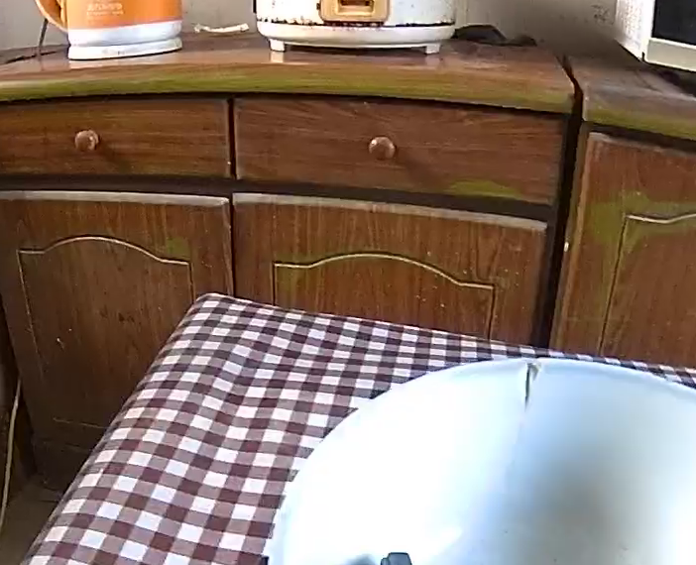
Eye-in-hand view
The distance between the lens and the white bowl at <582, 495> is 16.9 centimetres.
The white bowl at <582, 495> lies at a distance from pixel <110, 352> of about 89.1 centimetres.
From the look of it, pixel <510, 520> is 16.8 centimetres from the camera.
Looking at pixel <183, 485> and pixel <684, 41>, the one further back is pixel <684, 41>.
From the camera's viewpoint, the closer of pixel <227, 498> and pixel <110, 352> is pixel <227, 498>.
The distance from pixel <190, 467> to pixel <183, 485> is 2.1 centimetres.
As the crow flies, pixel <616, 108> to pixel <227, 498> is 52.9 centimetres.
